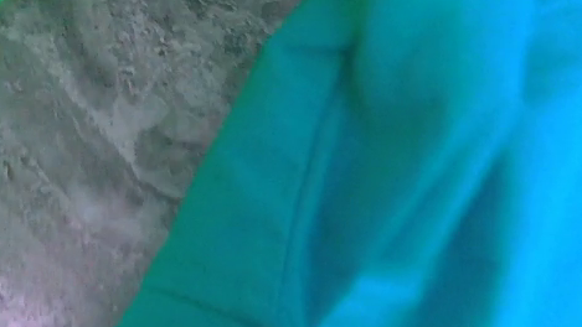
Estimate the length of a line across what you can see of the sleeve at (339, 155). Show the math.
True size ~ 6.3 cm
Edge pixels: (239, 98), (453, 221)
Size in pixels = sqrt((453 - 239)**2 + (221 - 98)**2) = 247 px
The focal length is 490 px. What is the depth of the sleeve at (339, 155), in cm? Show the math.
Distance = focal length * true size / size in pixels = 490 * 6.3 / 247 = 12.5 cm
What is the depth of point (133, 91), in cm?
11.7
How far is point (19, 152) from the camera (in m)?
0.11
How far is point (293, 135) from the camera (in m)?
0.12
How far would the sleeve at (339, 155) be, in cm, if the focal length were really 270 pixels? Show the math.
Distance = focal length * true size / size in pixels = 270 * 6.3 / 247 = 6.9 cm
